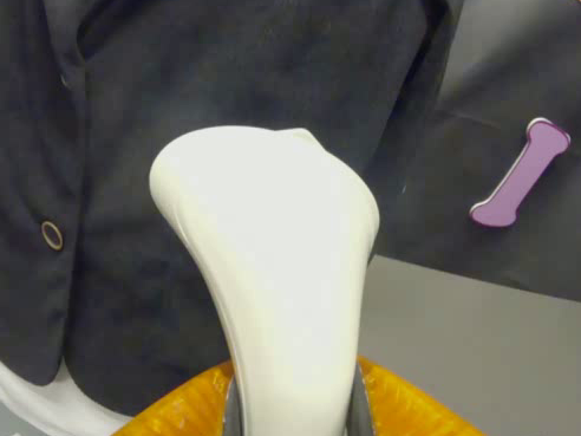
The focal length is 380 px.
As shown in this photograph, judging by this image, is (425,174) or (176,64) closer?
(176,64)

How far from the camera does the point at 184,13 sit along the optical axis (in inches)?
7.11

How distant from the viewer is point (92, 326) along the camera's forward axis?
24.8 centimetres

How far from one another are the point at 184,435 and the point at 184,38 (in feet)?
0.69

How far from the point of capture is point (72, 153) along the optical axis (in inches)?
7.92

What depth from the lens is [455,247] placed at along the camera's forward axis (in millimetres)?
781

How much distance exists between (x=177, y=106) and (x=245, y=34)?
0.06 metres

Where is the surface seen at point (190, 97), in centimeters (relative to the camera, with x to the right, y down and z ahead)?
(-5.6, -7.6, 19.6)

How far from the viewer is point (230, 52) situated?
189mm

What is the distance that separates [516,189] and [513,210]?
5.8cm

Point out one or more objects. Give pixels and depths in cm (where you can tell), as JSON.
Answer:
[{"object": "round button", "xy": [52, 234]}, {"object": "dark jacket", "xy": [235, 39], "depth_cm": 18.7}, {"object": "grey table", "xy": [519, 357]}, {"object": "white garment steamer", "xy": [269, 311]}]

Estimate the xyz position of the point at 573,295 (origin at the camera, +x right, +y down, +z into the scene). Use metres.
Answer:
(0.753, 0.245, 0.789)

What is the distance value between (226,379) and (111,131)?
16.7 cm

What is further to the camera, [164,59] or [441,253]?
[441,253]

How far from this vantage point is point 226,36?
0.19m

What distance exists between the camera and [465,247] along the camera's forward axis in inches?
30.73

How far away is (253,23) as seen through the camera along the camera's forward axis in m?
0.18

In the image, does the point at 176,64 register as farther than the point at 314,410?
Yes
